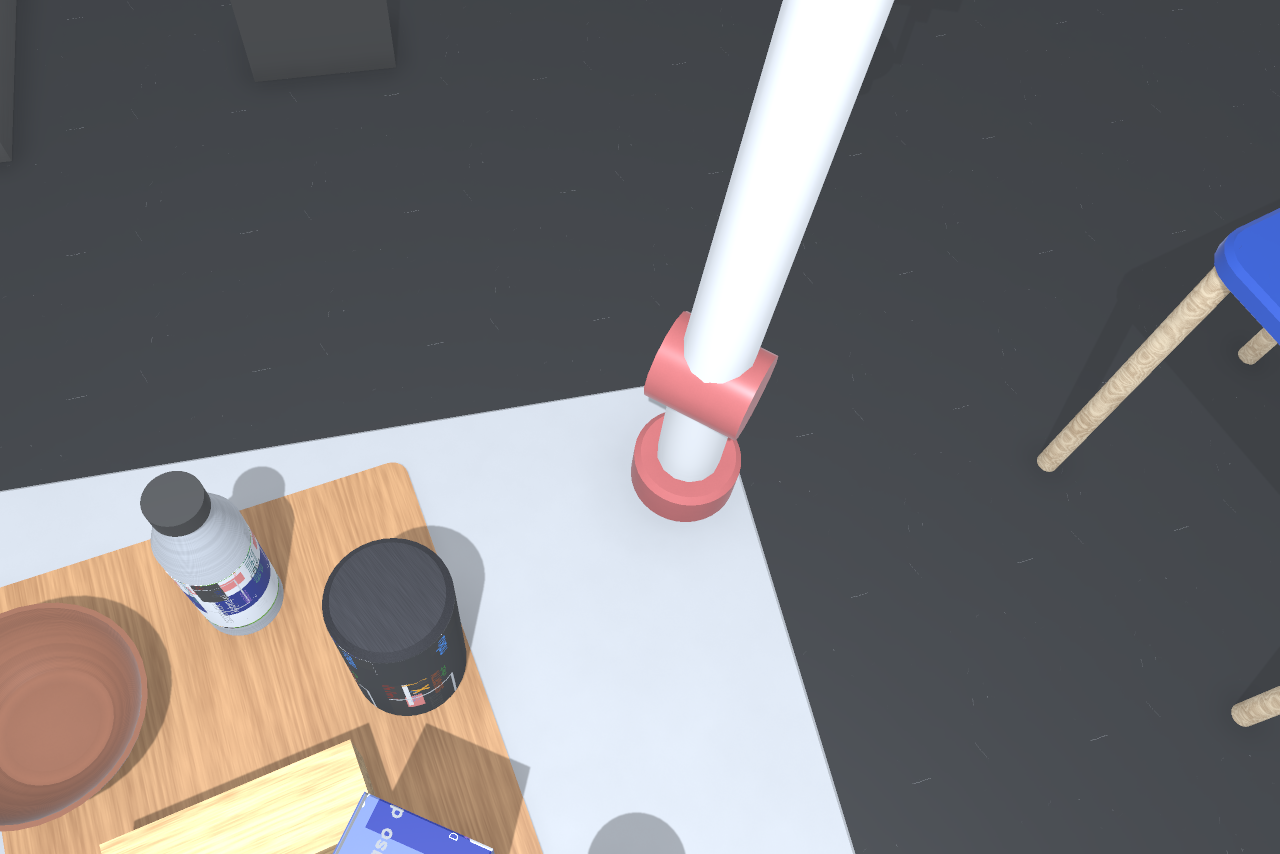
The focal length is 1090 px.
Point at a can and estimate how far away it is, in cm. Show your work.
Position in the image: (397, 625)
Edge pixels: (333, 640), (459, 615)
Size in pixels = √((459 − 333)² + (640 − 615)²) = 128 px
True size ≈ 6.2 cm
Distance from the camera = focal length × true size / size in pixels = 1090 × 6.2 / 128 = 52.8 cm
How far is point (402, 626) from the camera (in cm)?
54.1
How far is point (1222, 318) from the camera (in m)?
1.59
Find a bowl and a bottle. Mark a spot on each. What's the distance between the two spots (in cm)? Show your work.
Bowl: at (63, 709), depth ≈ 62.1 cm
Bottle: at (211, 554), depth ≈ 55.7 cm
Gap in the image plane ≈ 14.6 cm
Depth gap = 62.1 − 55.7 = 6.4 cm
Total distance = √(gap in the image plane² + depth gap²) = √(14.6² + 6.4²) = 15.9 cm
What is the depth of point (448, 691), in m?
0.63
